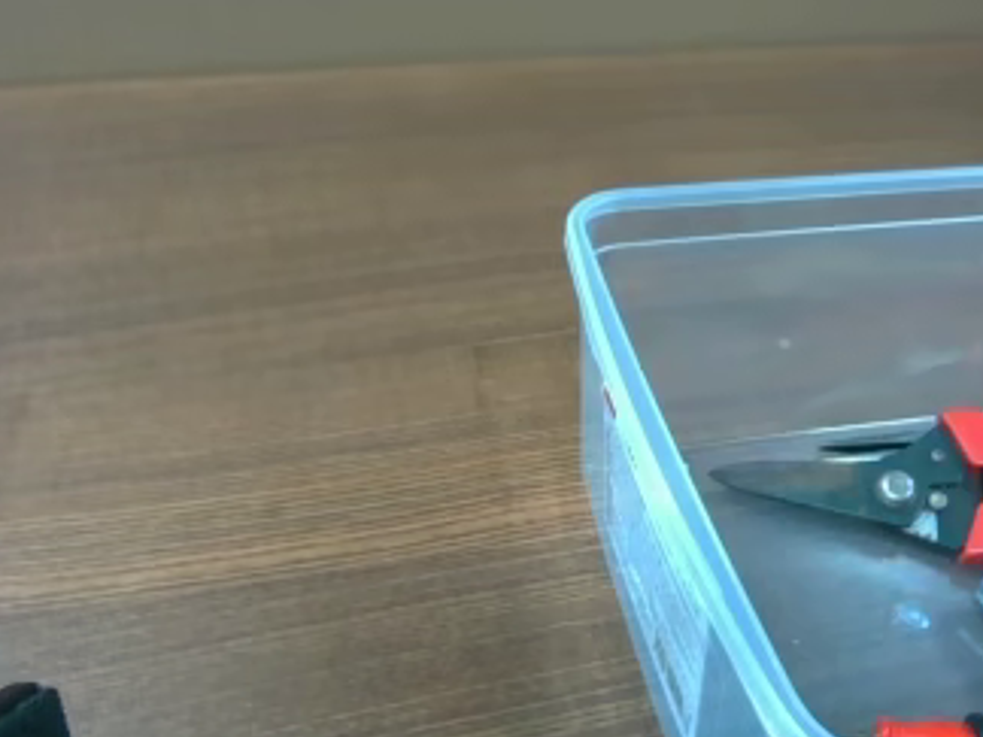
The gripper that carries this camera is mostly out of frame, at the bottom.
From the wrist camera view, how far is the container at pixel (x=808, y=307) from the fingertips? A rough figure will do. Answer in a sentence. From the fingertips, the distance to the container comes to 25 cm.
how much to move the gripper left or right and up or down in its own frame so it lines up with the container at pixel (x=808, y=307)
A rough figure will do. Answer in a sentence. To line the gripper up with the container at pixel (x=808, y=307) in its own frame, it should move 9 cm to the right and 5 cm down.
